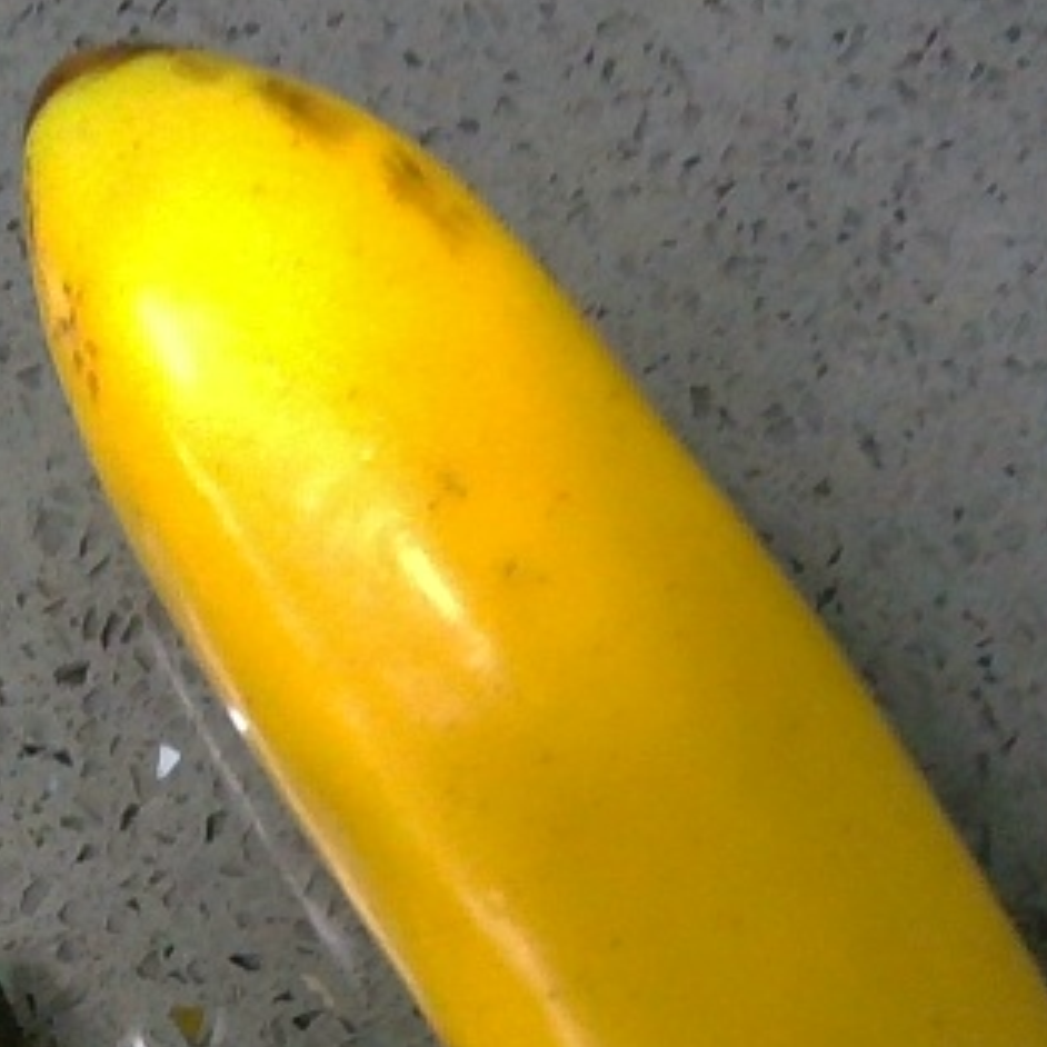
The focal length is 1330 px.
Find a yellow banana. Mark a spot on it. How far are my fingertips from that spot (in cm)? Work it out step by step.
Where the fingertips would meet: pixel (502, 998), depth: about 10.0 cm
Yellow banana: pixel (681, 908), depth: about 7.5 cm
Forward = object depth - fingertip depth = 7.5 - 10.0 = -2.5 cm
Right of the fingertips: about 0.8 cm
Down from the fingertips: about -1.1 cm
Straight-line distance = sqrt(forward^2 + right^2 + down^2) = sqrt((-2.5)^2 + 0.8^2 + (-1.1)^2) = 2.8 cm
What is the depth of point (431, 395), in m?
0.081
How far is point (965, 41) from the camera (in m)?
0.136
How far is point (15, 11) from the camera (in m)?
0.123
